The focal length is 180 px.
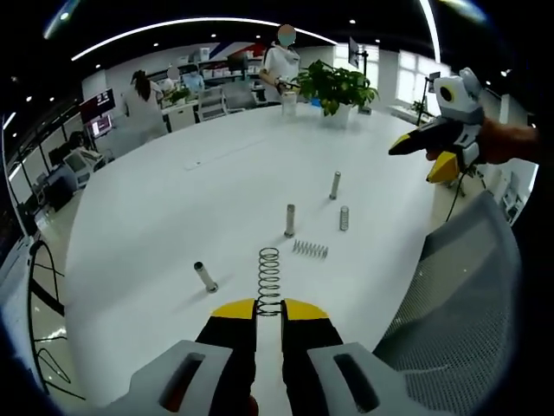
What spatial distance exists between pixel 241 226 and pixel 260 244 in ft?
0.18

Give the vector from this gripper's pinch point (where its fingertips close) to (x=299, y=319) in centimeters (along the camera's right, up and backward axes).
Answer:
(1.0, 0.7, 3.5)

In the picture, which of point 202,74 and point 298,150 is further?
point 202,74

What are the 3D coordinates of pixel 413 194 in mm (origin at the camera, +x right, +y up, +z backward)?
(367, 56, -373)

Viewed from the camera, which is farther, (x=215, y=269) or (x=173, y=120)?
(x=173, y=120)

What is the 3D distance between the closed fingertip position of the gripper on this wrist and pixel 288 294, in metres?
0.12

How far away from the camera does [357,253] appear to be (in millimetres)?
261

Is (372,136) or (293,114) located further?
(293,114)

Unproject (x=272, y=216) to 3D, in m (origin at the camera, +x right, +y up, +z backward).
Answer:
(-0.001, 0.000, -0.328)

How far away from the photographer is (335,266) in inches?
9.76

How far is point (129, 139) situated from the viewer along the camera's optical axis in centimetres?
83.9

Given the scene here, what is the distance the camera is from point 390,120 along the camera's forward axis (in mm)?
1125

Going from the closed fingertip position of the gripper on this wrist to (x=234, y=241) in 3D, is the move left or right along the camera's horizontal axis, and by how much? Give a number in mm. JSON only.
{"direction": "left", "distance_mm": 66}

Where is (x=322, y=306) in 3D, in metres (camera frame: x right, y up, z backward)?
(0.063, -0.113, -0.205)

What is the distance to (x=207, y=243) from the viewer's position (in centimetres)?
28.6

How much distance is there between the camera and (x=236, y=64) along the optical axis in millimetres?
3003

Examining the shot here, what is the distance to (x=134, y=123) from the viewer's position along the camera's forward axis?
860 mm

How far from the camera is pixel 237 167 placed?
47.1 centimetres

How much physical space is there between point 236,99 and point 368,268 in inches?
93.81

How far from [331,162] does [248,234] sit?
0.33 meters

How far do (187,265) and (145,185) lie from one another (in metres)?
0.35

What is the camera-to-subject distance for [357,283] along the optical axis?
224 mm

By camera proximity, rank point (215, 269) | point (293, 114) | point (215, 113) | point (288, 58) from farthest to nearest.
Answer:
point (215, 113)
point (288, 58)
point (293, 114)
point (215, 269)

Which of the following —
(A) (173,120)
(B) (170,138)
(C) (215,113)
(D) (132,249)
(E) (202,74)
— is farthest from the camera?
(E) (202,74)

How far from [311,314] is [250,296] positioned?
5.97 inches

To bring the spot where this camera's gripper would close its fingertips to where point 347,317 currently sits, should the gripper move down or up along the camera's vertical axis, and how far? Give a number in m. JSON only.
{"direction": "down", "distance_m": 0.068}

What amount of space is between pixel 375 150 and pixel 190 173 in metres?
0.64
